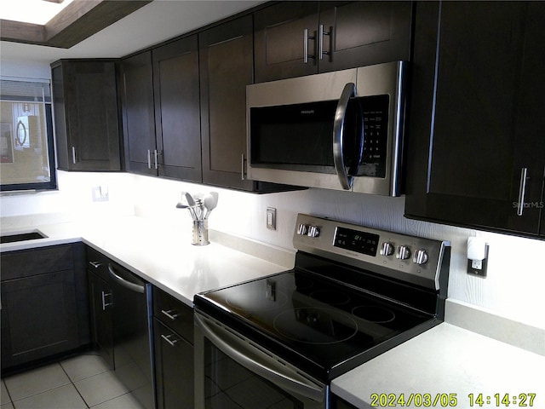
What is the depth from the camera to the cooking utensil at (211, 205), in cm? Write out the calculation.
Edge pixels: (207, 194), (207, 218)
Actual size across the line of sight ≈ 14.7 cm
Size in the image = 218 - 194 = 24 px
Focal length ≈ 410 px
Depth = focal length * actual size / size in the image = 410 * 14.7 / 24 = 251.1 cm
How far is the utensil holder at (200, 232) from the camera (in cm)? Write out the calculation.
Edge pixels: (201, 219), (201, 245)
Actual size across the line of sight ≈ 16.1 cm
Size in the image = 245 - 219 = 26 px
Depth = focal length * actual size / size in the image = 410 * 16.1 / 26 = 253.9 cm
